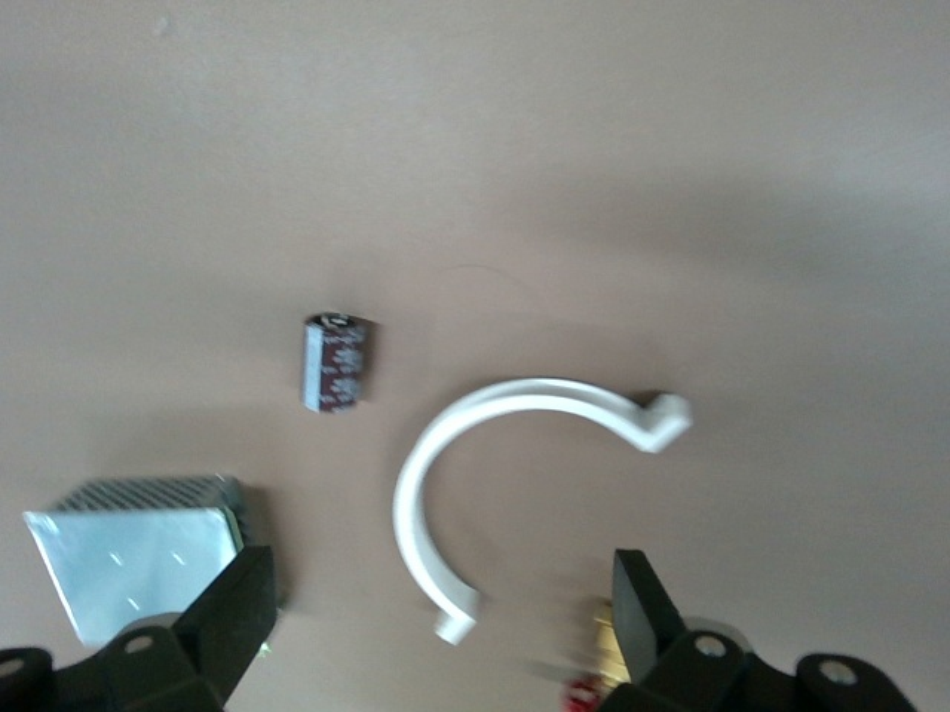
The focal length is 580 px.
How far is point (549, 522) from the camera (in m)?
0.34
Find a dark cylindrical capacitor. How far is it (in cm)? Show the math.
Pixel: (337, 362)
Edges: (334, 413), (340, 314)
Apparent size = √((340 − 334)² + (413 − 314)²) = 99 px
Physical size ≈ 5.3 cm
Distance = focal length × physical size / apparent size = 580 × 5.3 / 99 = 31.1 cm
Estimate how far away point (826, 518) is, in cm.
31.5
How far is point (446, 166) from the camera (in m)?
0.28
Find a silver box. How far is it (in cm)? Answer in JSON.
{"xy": [134, 551], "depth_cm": 33.6}
